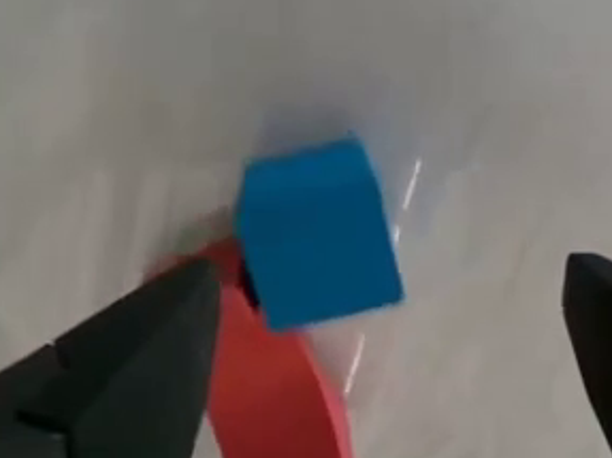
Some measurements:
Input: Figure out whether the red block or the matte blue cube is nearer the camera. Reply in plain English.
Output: It's the matte blue cube.
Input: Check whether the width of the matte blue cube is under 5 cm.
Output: Yep.
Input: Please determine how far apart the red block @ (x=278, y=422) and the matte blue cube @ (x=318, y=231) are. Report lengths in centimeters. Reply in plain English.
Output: Roughly 5.1 cm.
